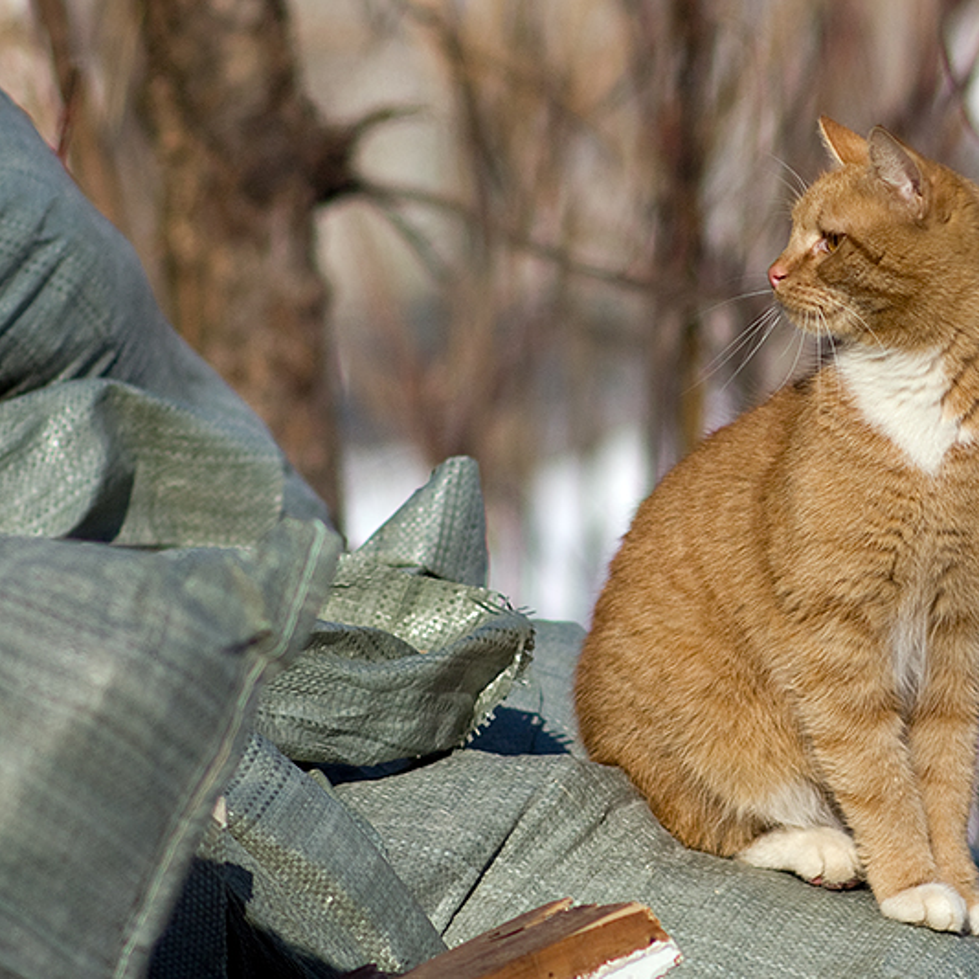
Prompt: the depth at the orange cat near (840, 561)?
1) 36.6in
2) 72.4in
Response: 1) 36.6in

